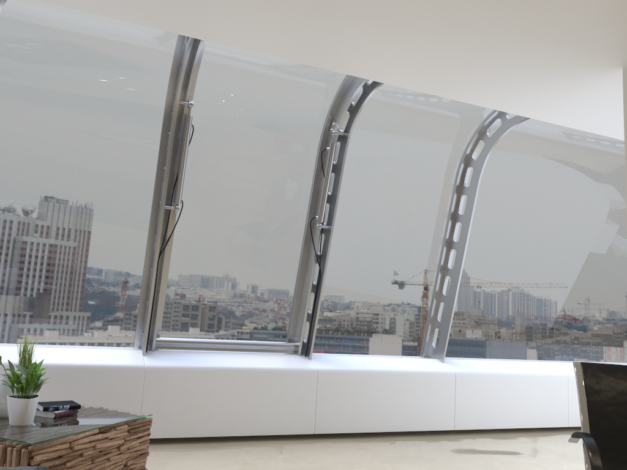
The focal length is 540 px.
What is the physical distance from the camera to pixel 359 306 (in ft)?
18.6

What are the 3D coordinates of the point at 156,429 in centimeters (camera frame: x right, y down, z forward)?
(-129, 160, 445)

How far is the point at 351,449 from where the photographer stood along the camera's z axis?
4.68 meters

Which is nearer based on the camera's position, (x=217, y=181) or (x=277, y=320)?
(x=217, y=181)

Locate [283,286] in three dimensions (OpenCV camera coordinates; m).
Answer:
(-0.29, 0.51, 5.35)

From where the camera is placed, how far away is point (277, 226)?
522 centimetres

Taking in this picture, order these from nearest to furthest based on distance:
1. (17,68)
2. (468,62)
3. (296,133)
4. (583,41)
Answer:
(583,41) < (468,62) < (17,68) < (296,133)

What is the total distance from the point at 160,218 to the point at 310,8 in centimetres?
218

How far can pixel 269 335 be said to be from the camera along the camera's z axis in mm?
5384

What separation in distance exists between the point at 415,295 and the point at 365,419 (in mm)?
1461

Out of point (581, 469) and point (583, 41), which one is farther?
point (581, 469)

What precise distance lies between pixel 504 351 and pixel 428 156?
2587 millimetres

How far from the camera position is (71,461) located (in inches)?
114

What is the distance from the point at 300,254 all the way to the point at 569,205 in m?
3.38

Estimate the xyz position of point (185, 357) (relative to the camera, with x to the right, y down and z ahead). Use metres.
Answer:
(-1.12, 1.08, 4.77)

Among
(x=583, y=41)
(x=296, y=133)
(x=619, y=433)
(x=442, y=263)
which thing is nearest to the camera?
(x=619, y=433)

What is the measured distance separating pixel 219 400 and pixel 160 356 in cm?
64

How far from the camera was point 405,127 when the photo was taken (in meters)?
5.38

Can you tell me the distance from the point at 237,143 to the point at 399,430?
3.15m

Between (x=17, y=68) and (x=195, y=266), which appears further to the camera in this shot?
(x=195, y=266)

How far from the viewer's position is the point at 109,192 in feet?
15.2

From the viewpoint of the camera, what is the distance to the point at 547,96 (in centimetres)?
420

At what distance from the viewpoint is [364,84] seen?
4740 mm
